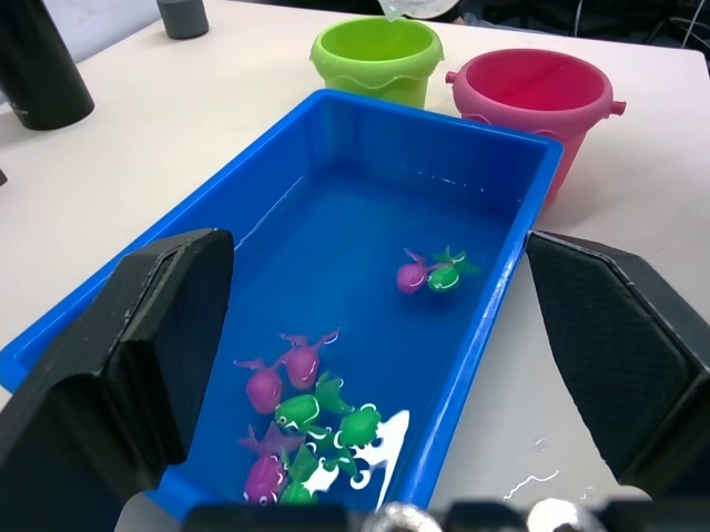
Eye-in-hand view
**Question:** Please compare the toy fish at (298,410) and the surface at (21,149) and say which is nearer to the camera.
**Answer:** The toy fish at (298,410)

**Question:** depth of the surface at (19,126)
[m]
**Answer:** Approximately 0.520 m

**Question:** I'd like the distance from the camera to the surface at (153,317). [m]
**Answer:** Approximately 0.060 m

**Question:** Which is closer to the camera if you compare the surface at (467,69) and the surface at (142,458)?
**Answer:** The surface at (142,458)

